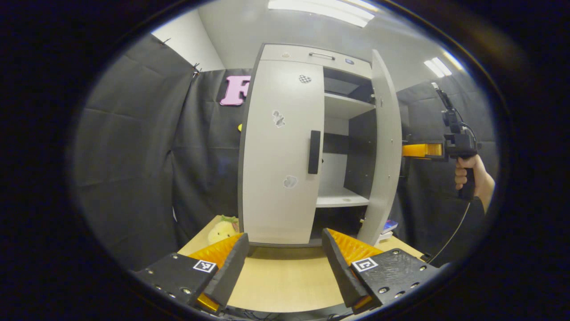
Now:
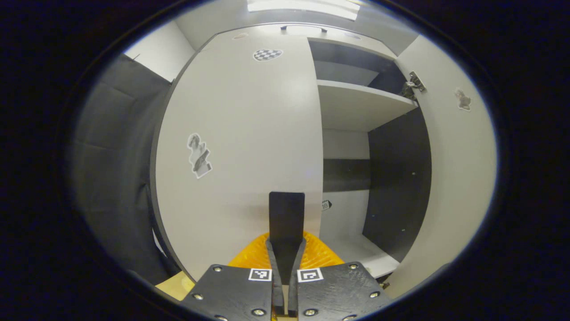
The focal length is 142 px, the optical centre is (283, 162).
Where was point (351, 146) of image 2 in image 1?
[337, 129]
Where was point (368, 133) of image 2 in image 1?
[349, 120]
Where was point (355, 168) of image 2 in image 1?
[338, 143]
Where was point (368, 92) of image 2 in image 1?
[350, 101]
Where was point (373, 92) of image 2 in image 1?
[353, 101]
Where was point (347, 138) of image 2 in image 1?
[334, 123]
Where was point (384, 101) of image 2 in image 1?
[358, 103]
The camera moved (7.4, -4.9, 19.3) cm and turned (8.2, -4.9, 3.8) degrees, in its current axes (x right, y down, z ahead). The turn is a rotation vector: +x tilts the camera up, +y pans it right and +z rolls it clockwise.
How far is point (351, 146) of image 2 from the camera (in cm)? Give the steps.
Match in image 1: (337, 129)
Lens distortion: too large to triangulate
Estimated depth ≈ 41.9 cm
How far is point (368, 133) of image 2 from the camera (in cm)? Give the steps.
Match in image 1: (349, 120)
Lens distortion: too large to triangulate
Estimated depth ≈ 40.8 cm
